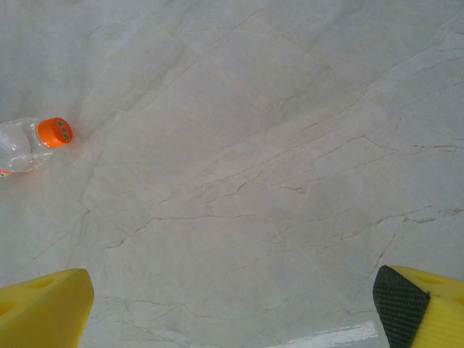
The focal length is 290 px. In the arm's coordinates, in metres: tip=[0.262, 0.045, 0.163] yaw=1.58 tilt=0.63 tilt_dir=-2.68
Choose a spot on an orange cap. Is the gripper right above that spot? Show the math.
Orange cap: at (54, 130)
Going straight down, the gripper lands at: (288, 233)
Error right in the picture ≈ -0.230 m
Error up in the picture ≈ 0.102 m
Picture right, in the arm's axes = (cos(yaw), sin(yaw)) = (cos(1.58), sin(1.58)) = (-0.009, 1.000)
Picture up, in the arm's axes = (-sin(yaw), cos(yaw)) = (-1.000, -0.009)
Move = error right * picture right + error up * picture up = -0.230 * (-0.009, 1.000) + 0.102 * (-1.000, -0.009) = (-0.100, -0.231) m
Target = tip + move = (0.262, 0.045) + (-0.100, -0.231) = (0.162, -0.186) m
Distance to move = sqrt((-0.100)^2 + (-0.231)^2) = 0.252 m
Lined up (within 0.02 m)? 0.252 >= 0.02, so no
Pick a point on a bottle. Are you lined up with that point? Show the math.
Bottle: at (30, 139)
Going straight down, the gripper lands at: (288, 233)
Error right in the picture ≈ -0.299 m
Error up in the picture ≈ 0.105 m
Picture right, in the arm's axes = (cos(yaw), sin(yaw)) = (cos(1.58), sin(1.58)) = (-0.009, 1.000)
Picture up, in the arm's axes = (-sin(yaw), cos(yaw)) = (-1.000, -0.009)
Move = error right * picture right + error up * picture up = -0.299 * (-0.009, 1.000) + 0.105 * (-1.000, -0.009) = (-0.102, -0.300) m
Target = tip + move = (0.262, 0.045) + (-0.102, -0.300) = (0.160, -0.255) m
Distance to move = sqrt((-0.102)^2 + (-0.300)^2) = 0.317 m
Lined up (within 0.02 m)? 0.317 >= 0.02, so no
